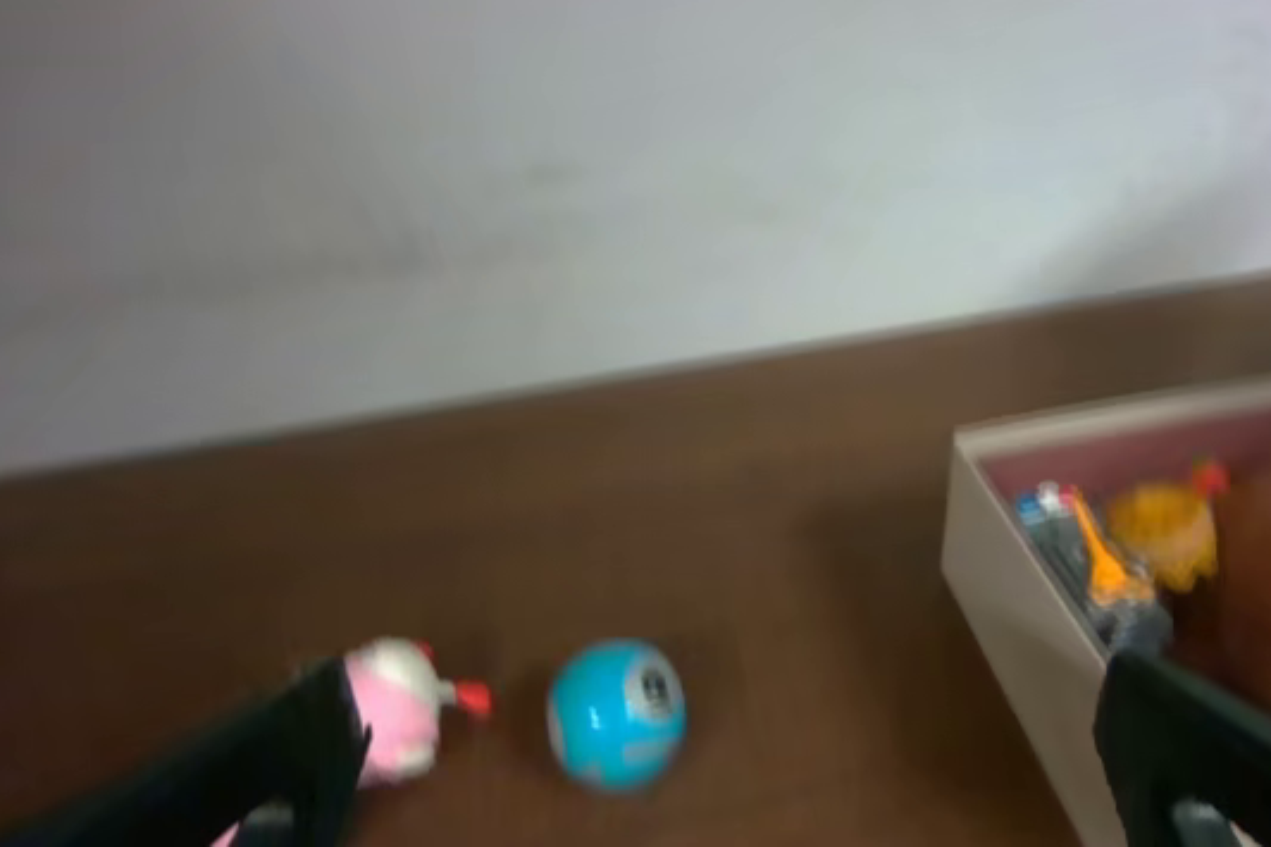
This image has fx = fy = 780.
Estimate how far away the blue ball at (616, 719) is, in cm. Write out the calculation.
Real span ≈ 6.0 cm
Edge pixels: (601, 643), (630, 788)
Span in pixels = √((630 − 601)² + (788 − 643)²) = 148 px
Depth = focal length × real span ÷ span in pixels = 780 × 6.0 ÷ 148 = 31.6 cm
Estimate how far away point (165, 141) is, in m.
0.50
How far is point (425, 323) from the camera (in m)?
0.60
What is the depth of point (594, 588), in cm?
44.7
